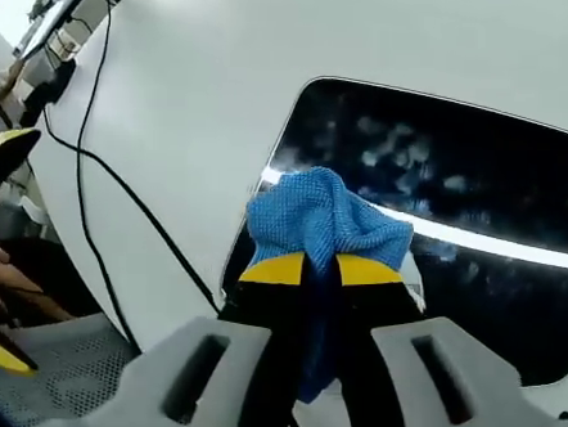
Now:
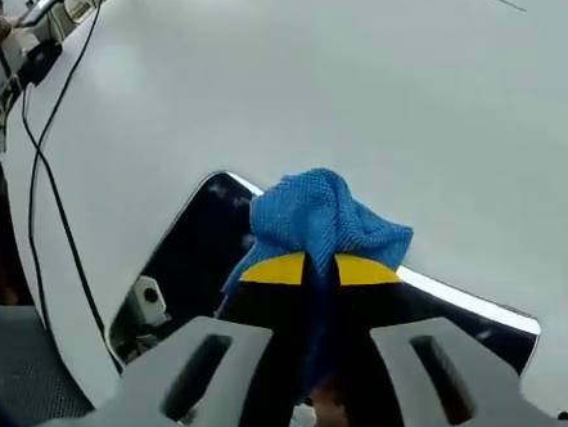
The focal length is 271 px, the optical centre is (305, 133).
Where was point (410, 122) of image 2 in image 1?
[444, 21]
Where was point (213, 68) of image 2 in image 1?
[261, 19]
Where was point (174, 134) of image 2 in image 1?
[242, 74]
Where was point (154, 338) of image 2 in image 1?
hidden
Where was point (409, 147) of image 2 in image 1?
[450, 36]
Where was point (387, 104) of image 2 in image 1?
[422, 13]
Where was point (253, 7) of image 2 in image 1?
out of view
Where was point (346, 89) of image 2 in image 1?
[386, 8]
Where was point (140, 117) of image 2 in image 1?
[198, 74]
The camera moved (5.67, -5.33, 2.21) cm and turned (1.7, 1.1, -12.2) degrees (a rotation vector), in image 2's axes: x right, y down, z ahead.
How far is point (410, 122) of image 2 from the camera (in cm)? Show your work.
Same point in image 1: (444, 21)
Lens distortion: too large to triangulate
Depth by eye ≈ 16.9 cm
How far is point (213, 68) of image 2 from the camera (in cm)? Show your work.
Same point in image 1: (261, 19)
Lens distortion: too large to triangulate
Depth by eye ≈ 22.4 cm
